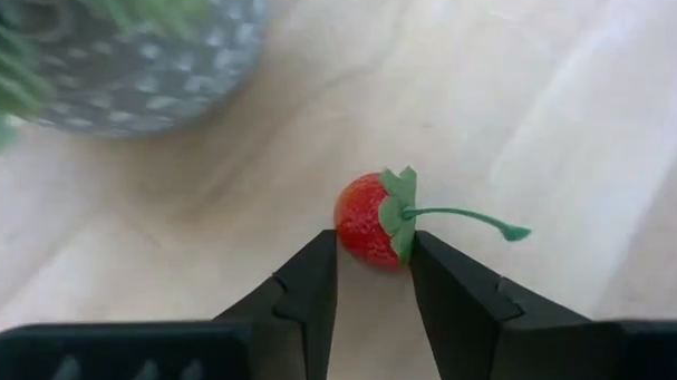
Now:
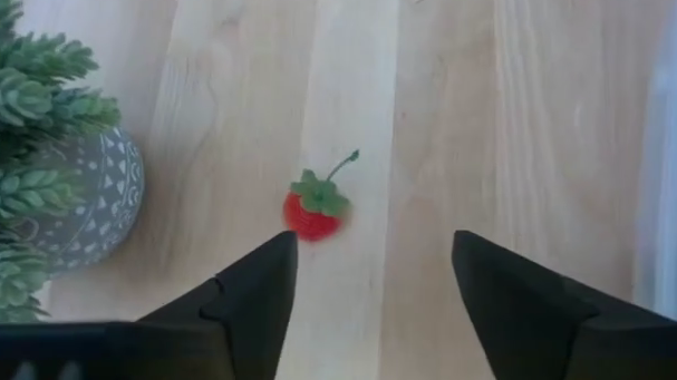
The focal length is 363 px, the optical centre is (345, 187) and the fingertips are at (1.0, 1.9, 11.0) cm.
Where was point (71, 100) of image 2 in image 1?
out of view
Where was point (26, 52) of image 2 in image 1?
out of view
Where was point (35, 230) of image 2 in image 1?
[58, 30]
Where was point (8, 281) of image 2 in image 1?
out of view
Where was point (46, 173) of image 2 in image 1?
out of view
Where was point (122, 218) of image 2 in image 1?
[192, 105]
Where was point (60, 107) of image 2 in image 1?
out of view
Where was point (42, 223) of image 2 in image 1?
[78, 28]
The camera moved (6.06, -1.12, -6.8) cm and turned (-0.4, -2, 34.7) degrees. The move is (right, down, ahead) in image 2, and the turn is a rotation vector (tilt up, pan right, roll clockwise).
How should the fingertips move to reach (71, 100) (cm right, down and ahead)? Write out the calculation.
Same point in image 1: out of view, so can't triangulate
Estimated depth ≈ 13.0 cm
Right of the camera ≈ -10.0 cm
Down from the camera ≈ -3.1 cm
From the fingertips = (right, down, depth) - fingertips = (-10.0, -3.1, 13.0) - (1.0, 1.9, 11.0) = (-11.0, -5.0, 2.0) cm
Between the fingers? no
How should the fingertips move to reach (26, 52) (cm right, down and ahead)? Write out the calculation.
Same point in image 1: out of view, so can't triangulate
Estimated depth ≈ 13.0 cm
Right of the camera ≈ -11.6 cm
Down from the camera ≈ -4.9 cm
From the fingertips = (right, down, depth) - fingertips = (-11.6, -4.9, 13.0) - (1.0, 1.9, 11.0) = (-12.6, -6.8, 2.0) cm
Between the fingers? no
